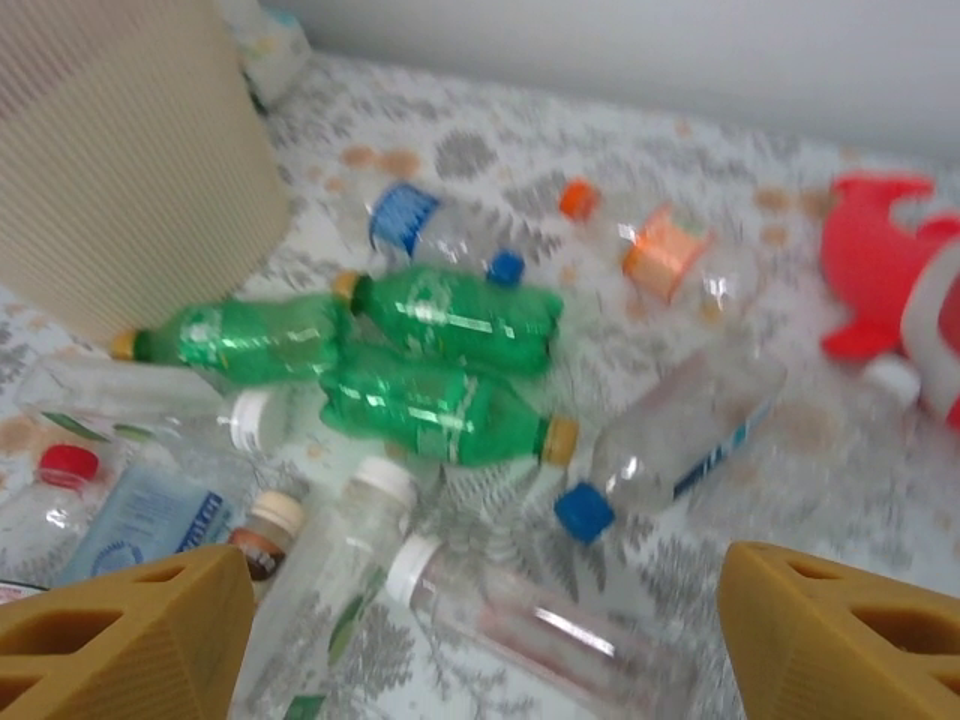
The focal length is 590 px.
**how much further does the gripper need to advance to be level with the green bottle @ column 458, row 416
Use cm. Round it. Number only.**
22

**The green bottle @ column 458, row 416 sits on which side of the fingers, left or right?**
left

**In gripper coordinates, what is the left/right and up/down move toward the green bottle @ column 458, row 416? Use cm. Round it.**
left: 1, down: 11

